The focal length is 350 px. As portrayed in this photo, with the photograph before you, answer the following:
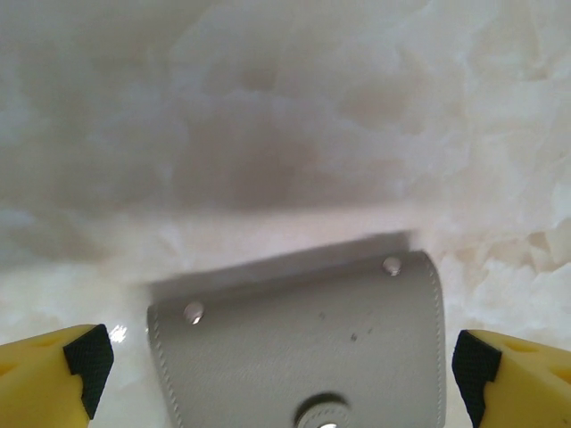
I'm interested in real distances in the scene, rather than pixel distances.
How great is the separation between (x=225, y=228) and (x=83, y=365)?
0.195ft

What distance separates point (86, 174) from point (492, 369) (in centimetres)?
12.5

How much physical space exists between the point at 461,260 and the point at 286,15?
0.118m

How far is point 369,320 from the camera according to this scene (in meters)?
0.125

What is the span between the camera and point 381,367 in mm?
130

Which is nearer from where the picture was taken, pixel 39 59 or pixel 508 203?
pixel 39 59

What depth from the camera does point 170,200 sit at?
11.9 cm

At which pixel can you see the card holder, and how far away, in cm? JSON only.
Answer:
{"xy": [303, 343], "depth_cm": 12.2}

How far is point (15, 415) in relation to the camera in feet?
0.205

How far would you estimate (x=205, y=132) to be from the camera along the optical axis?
0.116 m

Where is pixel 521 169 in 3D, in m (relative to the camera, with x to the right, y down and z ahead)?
(0.100, -0.020, 0.144)

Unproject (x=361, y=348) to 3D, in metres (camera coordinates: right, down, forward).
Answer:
(0.030, 0.047, 0.126)

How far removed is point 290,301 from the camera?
4.79 inches

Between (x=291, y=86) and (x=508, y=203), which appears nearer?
(x=291, y=86)

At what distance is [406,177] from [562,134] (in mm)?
72

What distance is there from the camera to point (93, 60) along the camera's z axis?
0.344ft

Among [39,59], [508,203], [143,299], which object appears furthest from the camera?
[508,203]

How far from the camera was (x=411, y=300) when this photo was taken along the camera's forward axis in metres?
0.127
